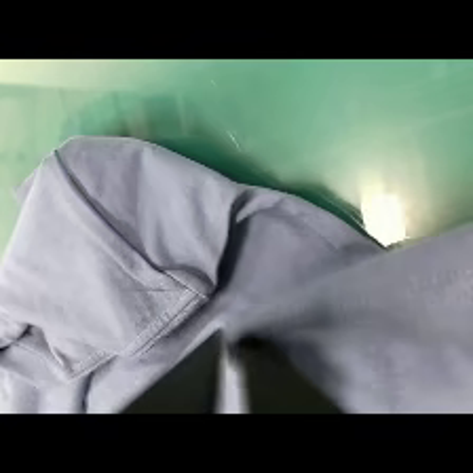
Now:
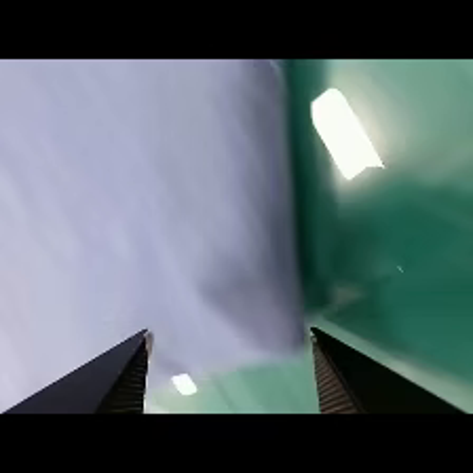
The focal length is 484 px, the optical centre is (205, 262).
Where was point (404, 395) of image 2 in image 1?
on the gripper
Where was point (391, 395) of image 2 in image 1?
on the gripper
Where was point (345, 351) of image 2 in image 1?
on the gripper
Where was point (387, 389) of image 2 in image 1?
on the gripper
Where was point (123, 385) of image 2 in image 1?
on the gripper
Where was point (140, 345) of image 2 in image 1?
on the gripper
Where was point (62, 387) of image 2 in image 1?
on the gripper
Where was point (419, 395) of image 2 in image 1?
on the gripper
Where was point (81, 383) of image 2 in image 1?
on the gripper
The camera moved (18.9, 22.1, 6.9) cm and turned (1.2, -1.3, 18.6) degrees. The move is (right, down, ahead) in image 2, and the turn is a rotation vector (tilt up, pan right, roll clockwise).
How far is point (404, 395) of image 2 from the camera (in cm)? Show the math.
Match in image 1: it moves with the camera, so can't triangulate
Depth: about 13.4 cm
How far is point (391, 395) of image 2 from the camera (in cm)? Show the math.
Match in image 1: it moves with the camera, so can't triangulate
Depth: about 13.4 cm
